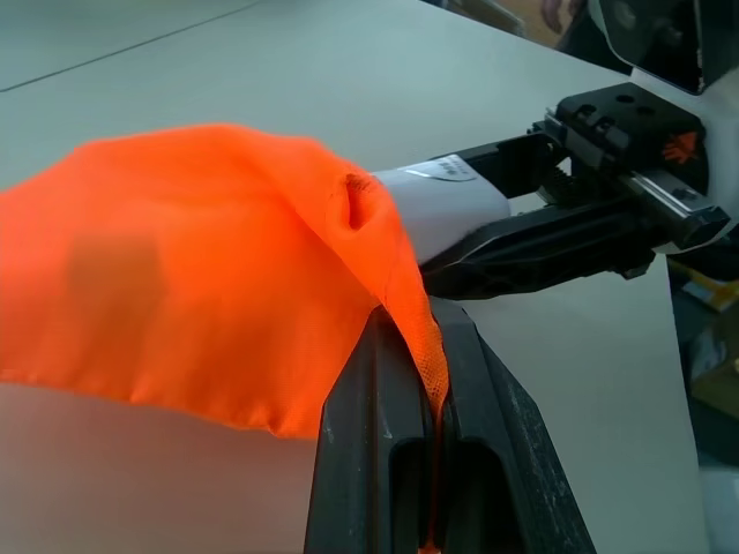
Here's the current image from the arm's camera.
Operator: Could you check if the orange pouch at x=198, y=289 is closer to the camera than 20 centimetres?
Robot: yep
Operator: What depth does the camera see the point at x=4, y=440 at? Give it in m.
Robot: 0.120 metres.
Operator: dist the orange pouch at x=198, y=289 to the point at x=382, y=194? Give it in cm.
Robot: Somewhere around 5.5 centimetres.
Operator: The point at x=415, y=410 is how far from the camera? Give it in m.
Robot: Around 0.064 metres.
